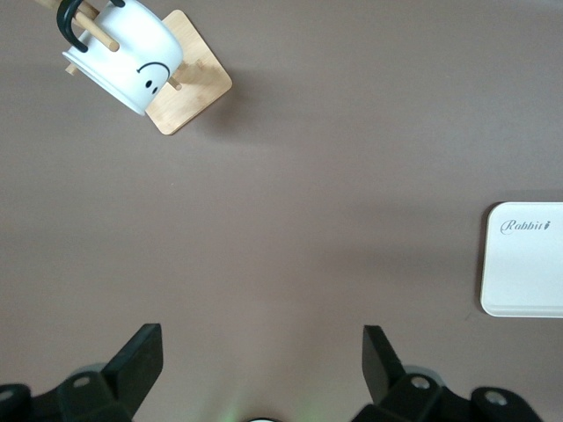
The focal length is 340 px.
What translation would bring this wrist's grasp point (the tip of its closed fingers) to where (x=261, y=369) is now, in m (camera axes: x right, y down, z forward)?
(-0.036, 0.257, 0.536)

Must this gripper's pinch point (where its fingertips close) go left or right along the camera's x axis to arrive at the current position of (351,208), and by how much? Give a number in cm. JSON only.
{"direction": "right", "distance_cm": 13.6}

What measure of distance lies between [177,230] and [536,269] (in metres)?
0.69

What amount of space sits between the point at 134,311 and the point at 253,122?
45.1cm

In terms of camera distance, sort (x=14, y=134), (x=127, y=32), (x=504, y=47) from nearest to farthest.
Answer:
(x=127, y=32), (x=504, y=47), (x=14, y=134)

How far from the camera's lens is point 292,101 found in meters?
0.62

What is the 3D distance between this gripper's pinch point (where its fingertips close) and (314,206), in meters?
0.49

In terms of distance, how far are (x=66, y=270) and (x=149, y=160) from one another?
0.953 ft

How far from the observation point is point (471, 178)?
24.34 inches

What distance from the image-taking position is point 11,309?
0.71 m

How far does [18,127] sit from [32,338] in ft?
1.43

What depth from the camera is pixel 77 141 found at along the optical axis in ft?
2.12

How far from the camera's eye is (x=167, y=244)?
2.195 feet

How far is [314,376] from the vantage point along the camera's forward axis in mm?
696

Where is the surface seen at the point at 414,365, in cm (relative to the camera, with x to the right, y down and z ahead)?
(26.1, 30.2, 67.8)

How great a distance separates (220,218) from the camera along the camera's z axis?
65.5cm

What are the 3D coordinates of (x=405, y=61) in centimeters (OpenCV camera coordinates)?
(21.4, -26.8, 59.5)

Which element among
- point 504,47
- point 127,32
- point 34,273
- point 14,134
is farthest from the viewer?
point 34,273

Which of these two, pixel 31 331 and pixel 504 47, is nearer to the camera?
pixel 504 47

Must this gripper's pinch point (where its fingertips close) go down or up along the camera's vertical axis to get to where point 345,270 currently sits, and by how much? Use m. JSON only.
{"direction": "down", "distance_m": 0.045}

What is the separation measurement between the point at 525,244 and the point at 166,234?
0.68 metres

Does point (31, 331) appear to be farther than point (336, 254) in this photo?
Yes

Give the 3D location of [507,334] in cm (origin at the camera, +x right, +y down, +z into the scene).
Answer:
(43.5, 23.4, 65.9)

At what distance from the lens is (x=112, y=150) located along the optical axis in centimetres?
64.7

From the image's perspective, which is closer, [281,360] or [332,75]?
[332,75]

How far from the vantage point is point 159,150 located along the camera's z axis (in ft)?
2.11

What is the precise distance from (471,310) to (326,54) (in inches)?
21.75
